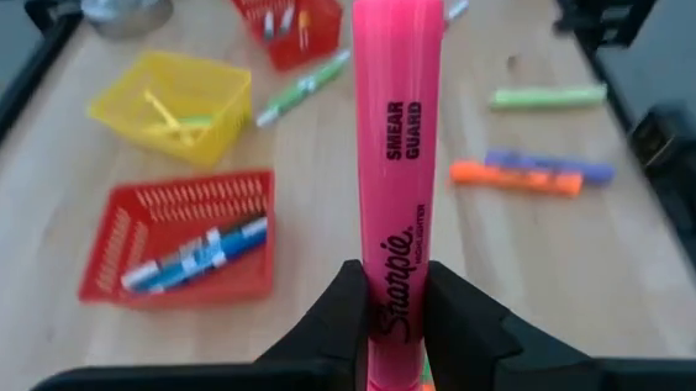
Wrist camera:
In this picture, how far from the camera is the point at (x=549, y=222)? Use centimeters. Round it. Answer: It's 37 centimeters away.
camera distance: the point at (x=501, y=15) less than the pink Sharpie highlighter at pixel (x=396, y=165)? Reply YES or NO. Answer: NO
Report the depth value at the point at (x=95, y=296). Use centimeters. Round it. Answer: That's 31 centimeters.
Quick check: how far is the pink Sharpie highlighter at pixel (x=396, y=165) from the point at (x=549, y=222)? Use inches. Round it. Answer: 14 inches
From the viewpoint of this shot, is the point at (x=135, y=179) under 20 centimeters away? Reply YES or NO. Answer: NO
